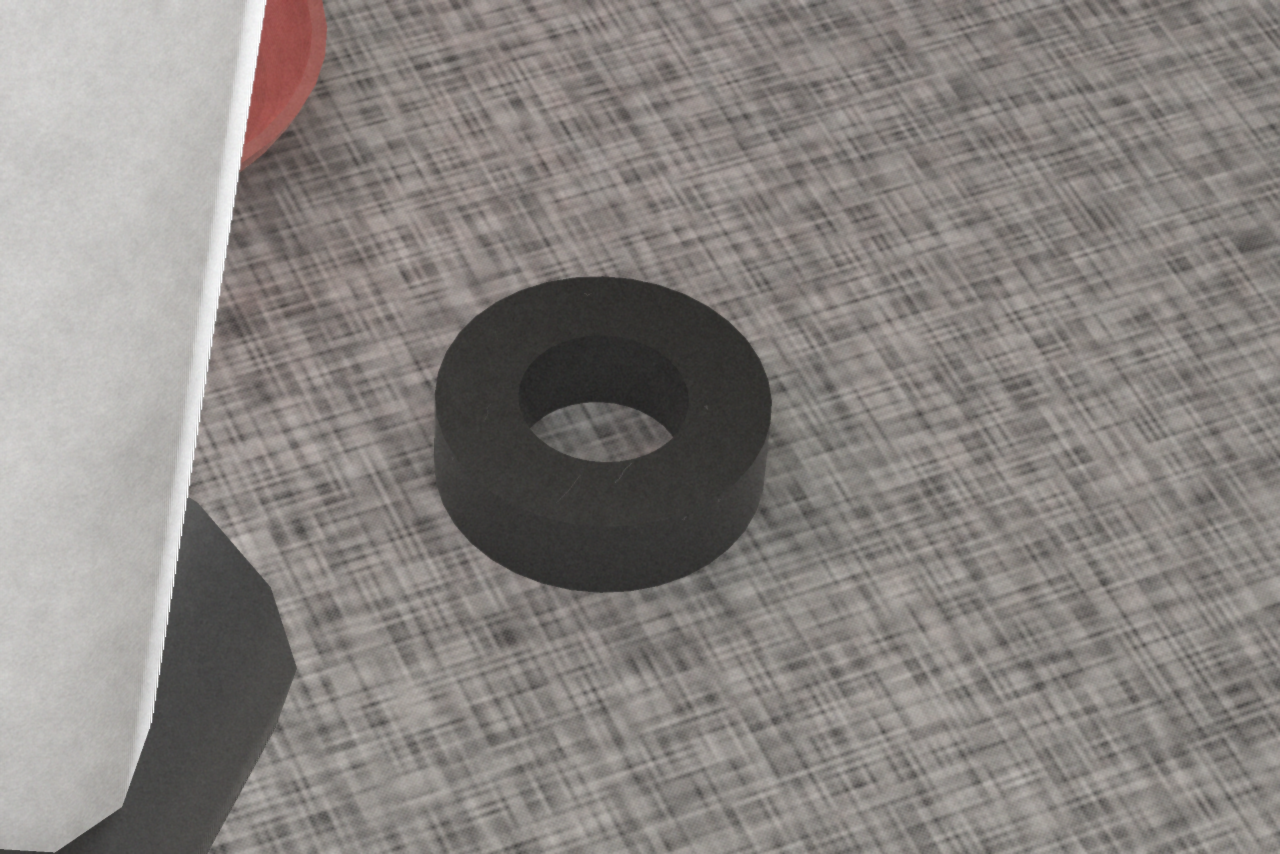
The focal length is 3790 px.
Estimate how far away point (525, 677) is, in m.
0.689
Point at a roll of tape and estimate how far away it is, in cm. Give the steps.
Pixel: (596, 502)
Edge pixels: (434, 419), (767, 449)
Size in the image = √((767 − 434)² + (449 − 419)²) = 334 px
Physical size ≈ 6.2 cm
Depth = focal length × physical size / size in the image = 3790 × 6.2 / 334 = 70.4 cm
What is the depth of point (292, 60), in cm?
76.8
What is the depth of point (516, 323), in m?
0.721
